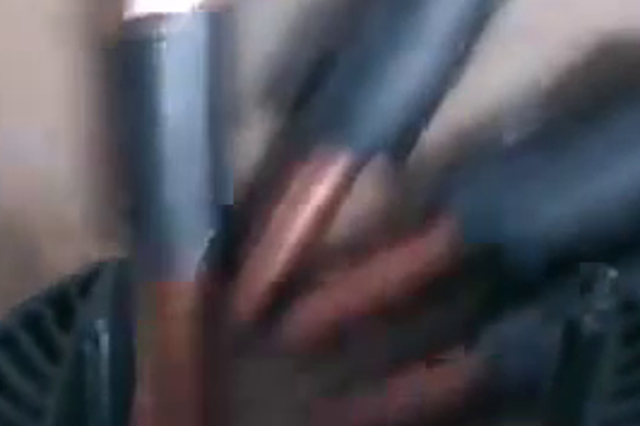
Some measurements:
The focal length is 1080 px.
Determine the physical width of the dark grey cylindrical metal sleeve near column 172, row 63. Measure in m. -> 0.016
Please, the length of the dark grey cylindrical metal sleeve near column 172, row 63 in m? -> 0.036
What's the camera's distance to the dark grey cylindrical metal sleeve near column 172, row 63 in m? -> 0.148
